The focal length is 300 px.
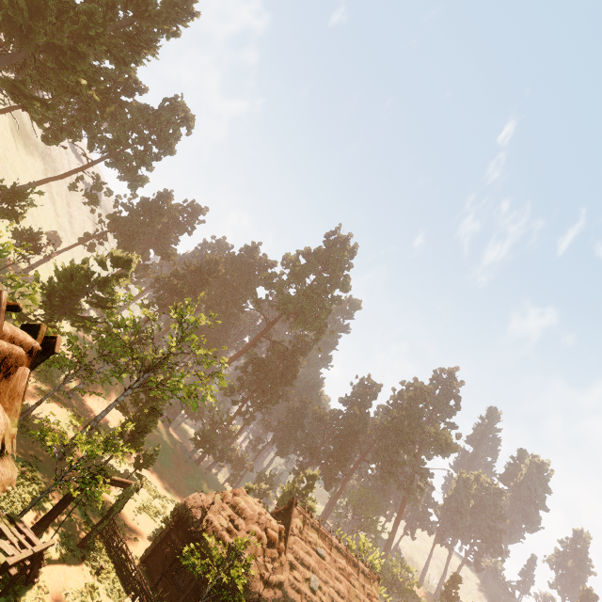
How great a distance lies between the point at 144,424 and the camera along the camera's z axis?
25.9 meters

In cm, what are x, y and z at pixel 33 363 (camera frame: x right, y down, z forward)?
(-482, 113, 542)

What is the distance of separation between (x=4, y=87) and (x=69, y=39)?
24.3 ft

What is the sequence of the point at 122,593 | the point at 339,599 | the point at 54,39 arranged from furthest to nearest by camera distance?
the point at 54,39 → the point at 339,599 → the point at 122,593

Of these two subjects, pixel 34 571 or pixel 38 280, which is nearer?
pixel 34 571

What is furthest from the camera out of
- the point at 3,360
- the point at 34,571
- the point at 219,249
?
the point at 219,249

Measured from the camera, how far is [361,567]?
27891mm

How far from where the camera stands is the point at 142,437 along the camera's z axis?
25.2 meters

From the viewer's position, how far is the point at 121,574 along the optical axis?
16.1 meters

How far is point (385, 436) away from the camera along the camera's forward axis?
221 feet

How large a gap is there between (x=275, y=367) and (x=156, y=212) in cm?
3616

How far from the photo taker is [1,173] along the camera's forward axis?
50344mm

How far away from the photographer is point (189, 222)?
195 feet

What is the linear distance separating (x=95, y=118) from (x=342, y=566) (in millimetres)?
52422

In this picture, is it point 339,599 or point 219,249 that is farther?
point 219,249

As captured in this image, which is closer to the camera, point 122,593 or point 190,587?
point 122,593

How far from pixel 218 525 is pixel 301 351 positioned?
1714 inches

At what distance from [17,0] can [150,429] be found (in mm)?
37066

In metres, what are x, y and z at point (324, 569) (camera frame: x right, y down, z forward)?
(1.88, 21.90, 24.55)

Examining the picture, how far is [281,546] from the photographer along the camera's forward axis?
807 inches

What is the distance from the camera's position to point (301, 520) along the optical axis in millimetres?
25797

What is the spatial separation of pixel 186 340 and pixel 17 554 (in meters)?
13.6

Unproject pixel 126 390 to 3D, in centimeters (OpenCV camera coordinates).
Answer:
(-1328, 684, 2291)
